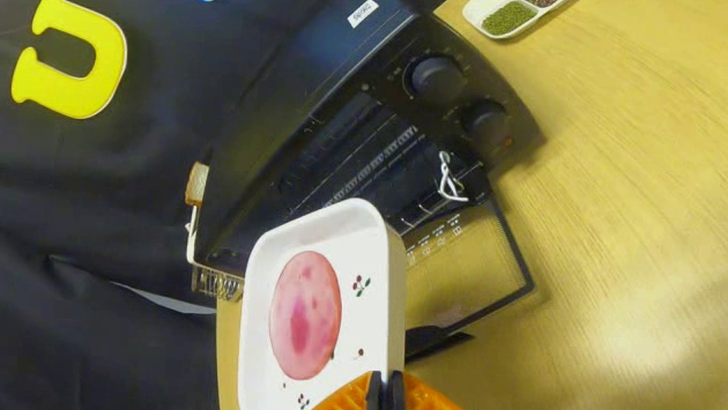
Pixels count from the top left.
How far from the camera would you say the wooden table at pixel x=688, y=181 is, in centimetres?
19.9 cm
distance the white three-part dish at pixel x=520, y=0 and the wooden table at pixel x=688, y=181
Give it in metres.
0.396 m
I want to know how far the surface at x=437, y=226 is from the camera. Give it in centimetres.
39.3 cm
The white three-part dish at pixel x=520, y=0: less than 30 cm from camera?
nope
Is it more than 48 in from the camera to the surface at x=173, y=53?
nope
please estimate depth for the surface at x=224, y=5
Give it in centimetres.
54.1 cm
